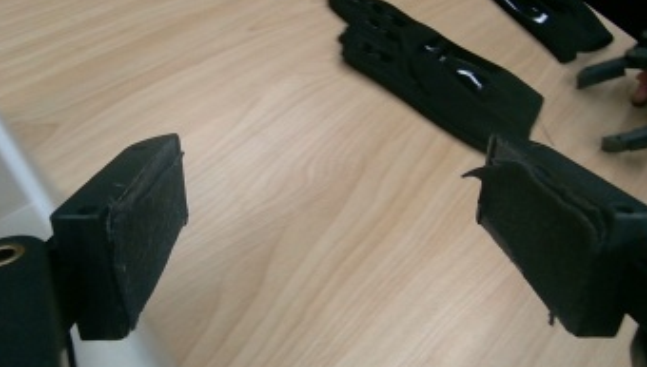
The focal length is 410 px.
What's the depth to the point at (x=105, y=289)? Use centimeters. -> 7.1 centimeters.
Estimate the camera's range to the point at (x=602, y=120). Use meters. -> 0.409 meters.
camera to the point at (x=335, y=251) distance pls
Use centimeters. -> 28.6 centimeters.
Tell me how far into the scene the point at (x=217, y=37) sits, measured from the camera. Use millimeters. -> 348 millimeters.
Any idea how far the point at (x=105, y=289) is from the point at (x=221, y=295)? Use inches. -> 7.6 inches.
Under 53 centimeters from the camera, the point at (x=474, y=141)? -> Yes.
